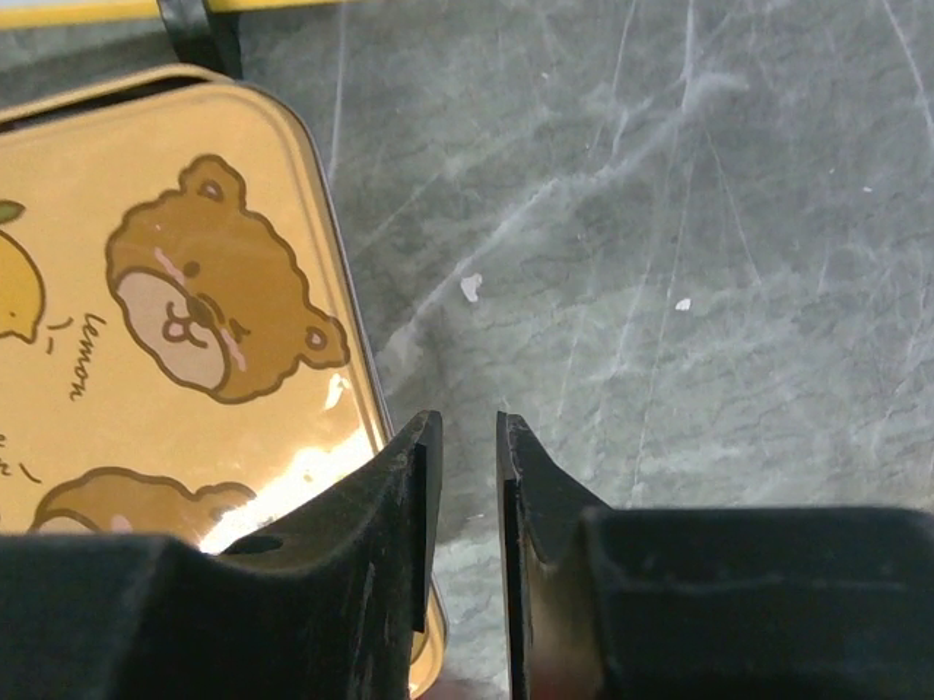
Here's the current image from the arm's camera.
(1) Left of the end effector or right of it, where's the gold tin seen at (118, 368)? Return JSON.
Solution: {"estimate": "left"}
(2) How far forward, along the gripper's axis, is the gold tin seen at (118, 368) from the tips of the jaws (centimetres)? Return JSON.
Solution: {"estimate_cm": 1.9}
